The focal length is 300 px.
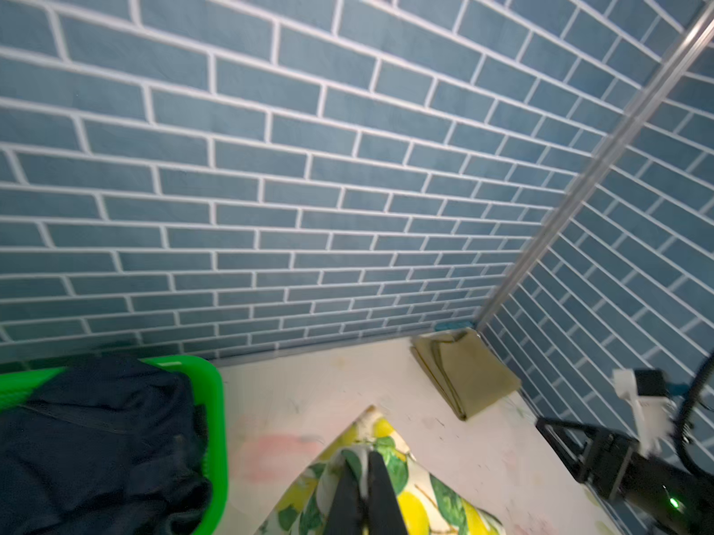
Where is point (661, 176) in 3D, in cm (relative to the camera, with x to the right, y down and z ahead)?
(59.7, -16.7, 57.6)

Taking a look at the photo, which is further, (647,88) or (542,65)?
(647,88)

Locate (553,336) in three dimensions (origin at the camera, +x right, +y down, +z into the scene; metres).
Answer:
(0.516, 0.172, 0.766)

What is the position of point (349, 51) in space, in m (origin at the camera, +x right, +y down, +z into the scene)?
(-0.009, -0.234, 0.359)

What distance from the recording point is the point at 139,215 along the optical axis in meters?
0.386

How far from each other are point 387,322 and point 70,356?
60.3cm

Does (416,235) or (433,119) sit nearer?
(433,119)

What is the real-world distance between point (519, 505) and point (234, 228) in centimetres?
70.7

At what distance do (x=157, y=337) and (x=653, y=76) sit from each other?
39.11 inches

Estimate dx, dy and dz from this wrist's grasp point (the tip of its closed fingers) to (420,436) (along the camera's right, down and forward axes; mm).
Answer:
(130, 276, 516)

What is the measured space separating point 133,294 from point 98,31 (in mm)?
300

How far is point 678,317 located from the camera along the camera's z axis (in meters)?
0.559

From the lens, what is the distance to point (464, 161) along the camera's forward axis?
1.735 feet

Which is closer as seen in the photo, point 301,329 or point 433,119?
point 433,119

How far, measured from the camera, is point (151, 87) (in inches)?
12.51

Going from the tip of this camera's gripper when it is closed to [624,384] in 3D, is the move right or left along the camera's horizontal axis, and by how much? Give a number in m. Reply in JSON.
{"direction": "right", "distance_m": 0.306}

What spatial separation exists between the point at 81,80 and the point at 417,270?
23.01 inches

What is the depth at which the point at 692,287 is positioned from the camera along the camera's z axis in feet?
1.775

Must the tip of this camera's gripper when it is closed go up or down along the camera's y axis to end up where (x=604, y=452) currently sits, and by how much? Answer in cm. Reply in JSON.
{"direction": "down", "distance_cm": 13.2}

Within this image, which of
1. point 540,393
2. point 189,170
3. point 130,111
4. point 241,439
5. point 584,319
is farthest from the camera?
point 540,393

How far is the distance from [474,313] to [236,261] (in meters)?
0.725

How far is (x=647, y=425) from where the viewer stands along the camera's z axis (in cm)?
30.5

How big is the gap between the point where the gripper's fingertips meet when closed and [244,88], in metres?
0.369

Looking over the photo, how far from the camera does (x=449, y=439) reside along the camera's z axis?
0.623 m

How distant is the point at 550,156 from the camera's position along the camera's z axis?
606mm

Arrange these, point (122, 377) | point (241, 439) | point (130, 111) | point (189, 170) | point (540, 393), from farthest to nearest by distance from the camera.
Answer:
point (540, 393), point (241, 439), point (122, 377), point (189, 170), point (130, 111)

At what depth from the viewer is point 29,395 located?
1.329ft
